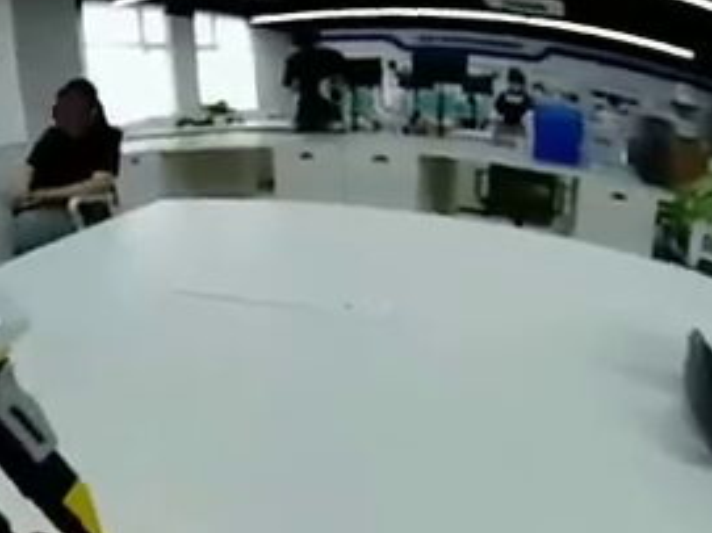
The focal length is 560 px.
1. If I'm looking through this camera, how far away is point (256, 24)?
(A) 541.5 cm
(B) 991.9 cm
(A)
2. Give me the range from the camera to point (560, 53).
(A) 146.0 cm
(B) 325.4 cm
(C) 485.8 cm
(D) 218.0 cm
(C)
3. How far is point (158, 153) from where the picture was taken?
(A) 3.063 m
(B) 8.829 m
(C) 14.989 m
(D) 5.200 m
(A)
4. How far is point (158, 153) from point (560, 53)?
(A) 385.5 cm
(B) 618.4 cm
(A)
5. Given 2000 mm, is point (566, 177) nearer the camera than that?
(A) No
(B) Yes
(A)
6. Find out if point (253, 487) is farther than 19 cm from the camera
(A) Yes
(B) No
(A)
